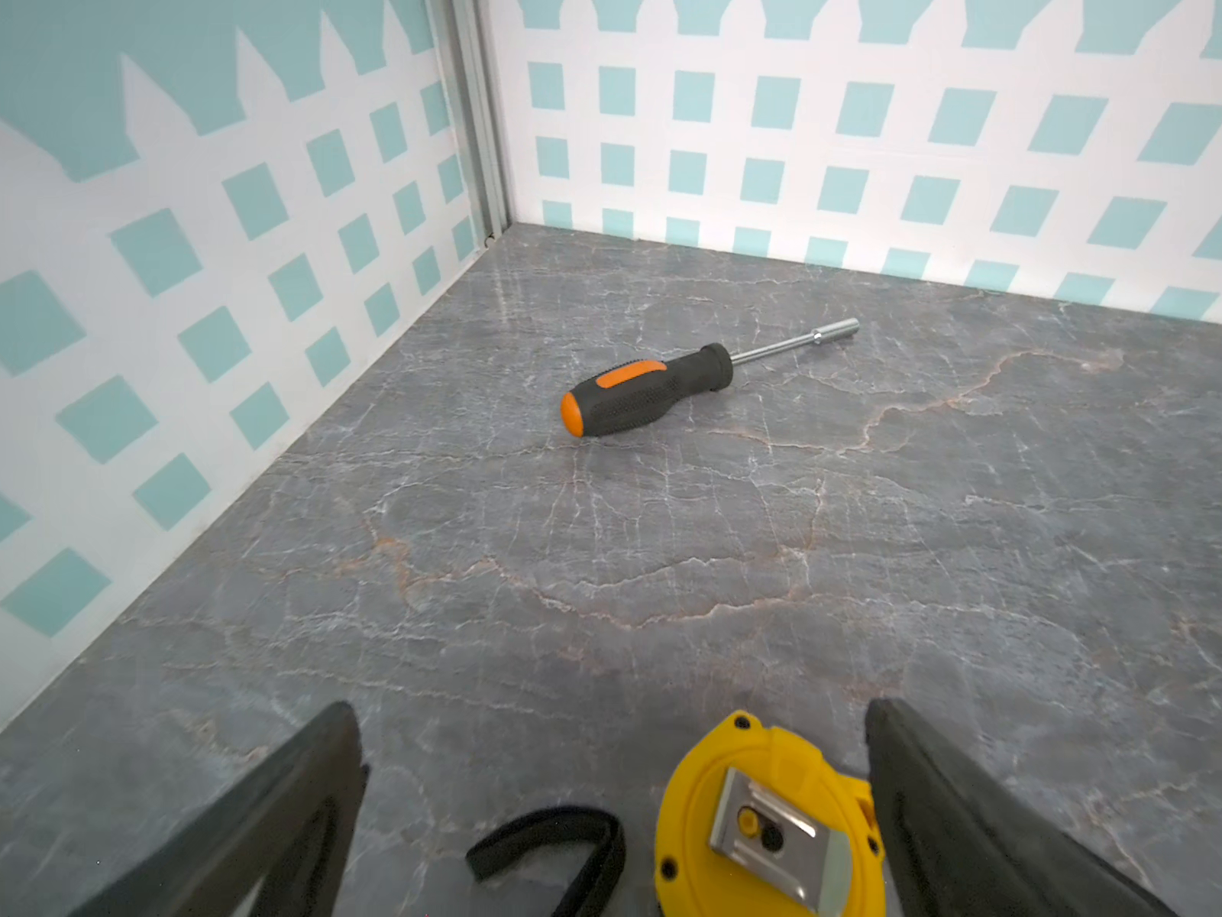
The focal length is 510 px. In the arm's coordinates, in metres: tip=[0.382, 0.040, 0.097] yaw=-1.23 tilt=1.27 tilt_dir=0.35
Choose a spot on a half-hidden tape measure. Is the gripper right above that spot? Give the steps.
Half-hidden tape measure: at (770, 842)
Going straight down, the gripper lands at: (612, 839)
Error right in the image ≈ 0.041 m
Error up in the image ≈ -0.005 m
Image right, in the arm's axes = (cos(yaw), sin(yaw)) = (cos(-1.23), sin(-1.23)) = (0.334, -0.942)
Image up, in the arm's axes = (-sin(yaw), cos(yaw)) = (0.942, 0.334)
Move = error right × image right + error up × image up = 0.041 × (0.334, -0.942) + (-0.005) × (0.942, 0.334) = (0.009, -0.040) m
Target = tip + move = (0.382, 0.040) + (0.009, -0.040) = (0.391, 0.000) m
Distance to move = √(0.009² + (-0.040)²) = 0.041 m
Lined up (within 0.02 m)? 0.041 ≥ 0.02, so no
